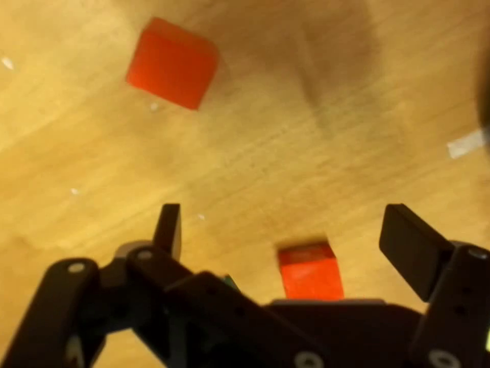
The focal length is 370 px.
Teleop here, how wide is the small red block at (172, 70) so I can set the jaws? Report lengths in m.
0.036 metres

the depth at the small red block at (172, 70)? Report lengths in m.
0.173 metres

